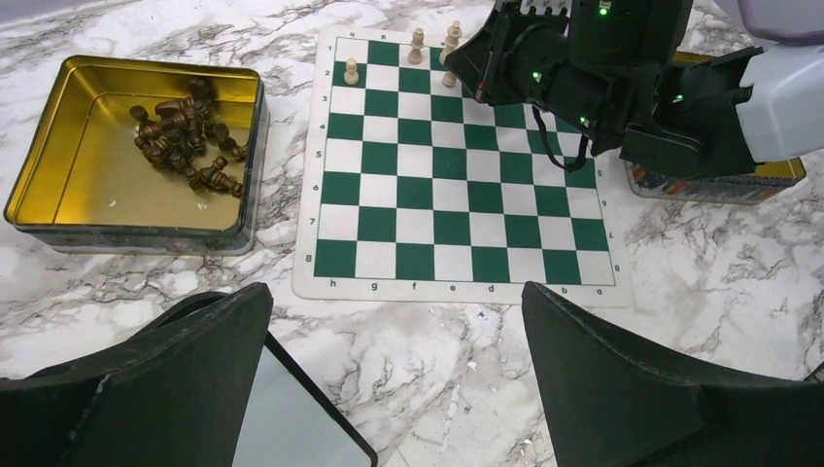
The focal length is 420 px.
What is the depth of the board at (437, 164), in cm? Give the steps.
Actual size ≈ 32.5 cm
Edge pixels: (304, 161), (601, 169)
Size in the image = √((601 − 304)² + (169 − 161)²) = 297 px
Distance from the camera = focal length × actual size ÷ size in the image = 420 × 32.5 ÷ 297 = 46.0 cm
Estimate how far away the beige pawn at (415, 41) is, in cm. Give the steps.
Actual size ≈ 4.0 cm
Edge pixels: (414, 64), (416, 28)
Size in the image = √((416 − 414)² + (64 − 28)²) = 36 px
Distance from the camera = focal length × actual size ÷ size in the image = 420 × 4.0 ÷ 36 = 46.7 cm
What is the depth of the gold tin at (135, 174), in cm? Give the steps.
Actual size ≈ 17.9 cm
Edge pixels: (129, 252), (145, 61)
Size in the image = √((145 − 129)² + (252 − 61)²) = 192 px
Distance from the camera = focal length × actual size ÷ size in the image = 420 × 17.9 ÷ 192 = 39.2 cm
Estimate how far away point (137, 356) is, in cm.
8.2
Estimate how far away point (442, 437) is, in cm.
34.7
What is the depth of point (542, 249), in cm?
42.6
